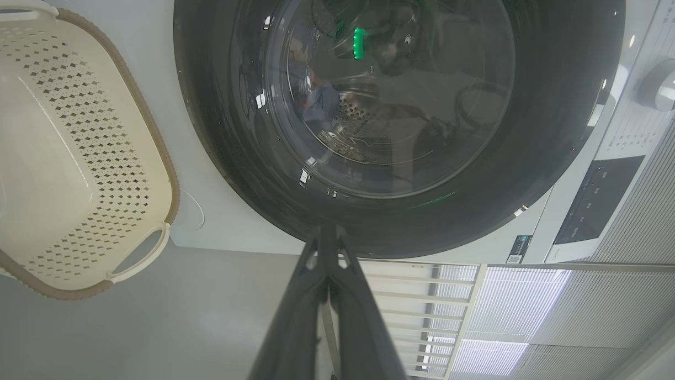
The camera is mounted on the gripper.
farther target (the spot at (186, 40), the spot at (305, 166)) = the spot at (305, 166)
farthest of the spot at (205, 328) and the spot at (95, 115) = the spot at (205, 328)
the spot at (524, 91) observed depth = 27.8cm
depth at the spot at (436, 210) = 36.4cm
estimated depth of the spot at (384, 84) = 33.4cm
